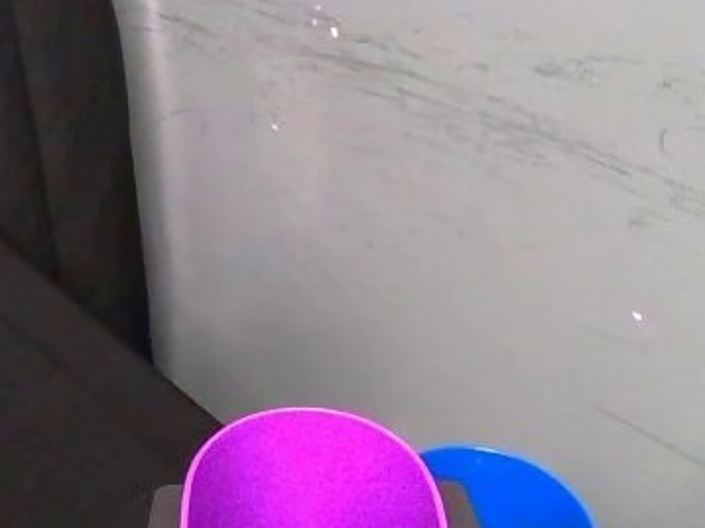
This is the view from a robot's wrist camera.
Q1. Estimate the distance between the camera and the blue cup at (520, 519).
A1. 25.5 cm.

Q2. Is it the point at (442, 264) or the point at (591, 243) that's farther from the camera?
A2. The point at (442, 264).

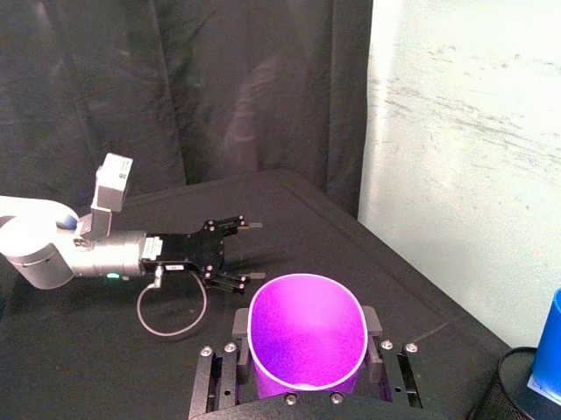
Q3. Estimate the distance between the camera and the point at (112, 399).
A3. 38.1 cm.

Q4. Is it the point at (146, 149) or the purple cup at (308, 331) that's farther from the camera?
A4. The point at (146, 149).

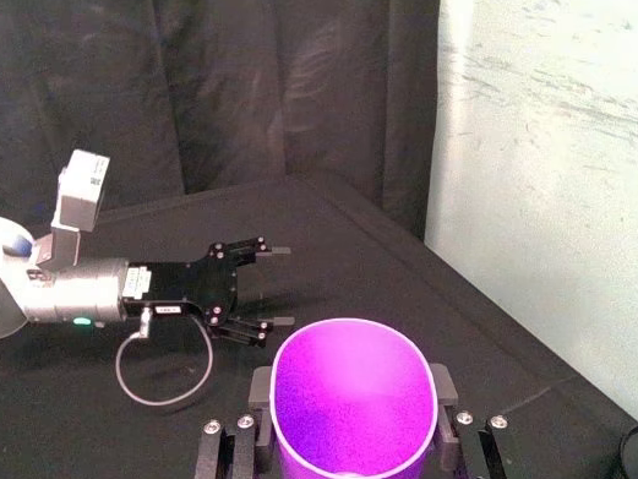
Q5. Estimate the distance between the camera and the purple cup at (353, 399).
A5. 17.3 cm.

Q6. Is it the point at (583, 38) or the point at (510, 388) that's farther from the camera?
A6. The point at (583, 38).

